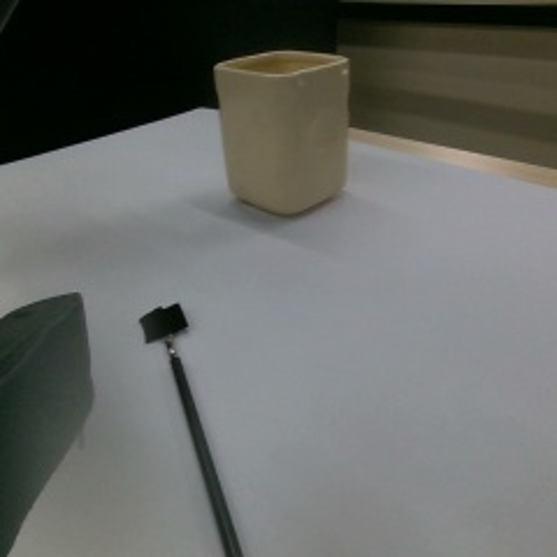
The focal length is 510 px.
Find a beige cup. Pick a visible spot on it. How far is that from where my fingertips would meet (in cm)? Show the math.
Where the fingertips would meet: pixel (326, 307), depth ≈ 11.2 cm
Beige cup: pixel (281, 89), depth ≈ 33.9 cm
Forward = object depth - fingertip depth = 33.9 - 11.2 = 22.7 cm
Right of the fingertips ≈ -1.2 cm
Down from the fingertips ≈ -13.3 cm
Total distance = √(forward² + right² + down²) = √(22.7² + (-1.2)² + (-13.3)²) = 26.3 cm
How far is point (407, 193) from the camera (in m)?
0.42
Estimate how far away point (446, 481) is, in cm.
19.4
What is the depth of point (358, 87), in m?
1.70
